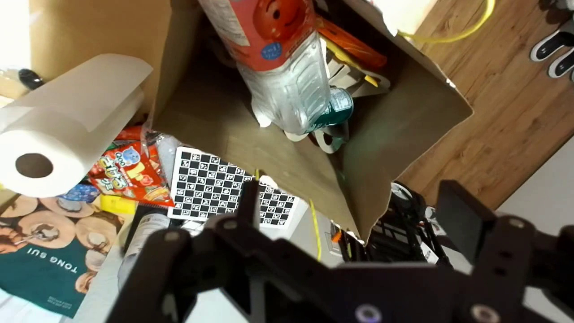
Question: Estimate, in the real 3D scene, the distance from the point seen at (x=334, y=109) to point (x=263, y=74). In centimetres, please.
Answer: 16.6 cm

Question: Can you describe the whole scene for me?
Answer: An open cardboard box holding a clear plastic bottle with a red label and other items sits in the middle of the view. To its left are a white paper roll, a red snack packet and a black-and-white patterned board. Dark gripper parts reach in along the bottom, and a wooden floor shows at the upper right.

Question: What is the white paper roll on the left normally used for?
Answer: Wiping and drying things

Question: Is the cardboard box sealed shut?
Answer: No, it's open.

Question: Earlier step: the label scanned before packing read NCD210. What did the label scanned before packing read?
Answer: The label read NCD210.

